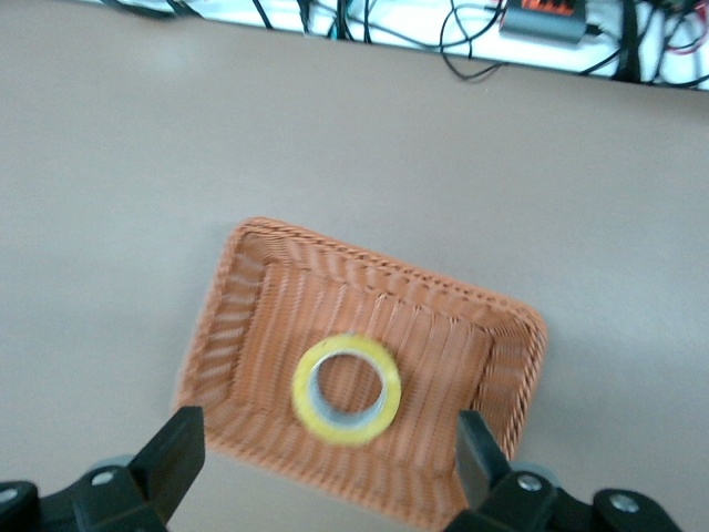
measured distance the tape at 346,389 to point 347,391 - 3 mm
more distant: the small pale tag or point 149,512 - Small pale tag not found
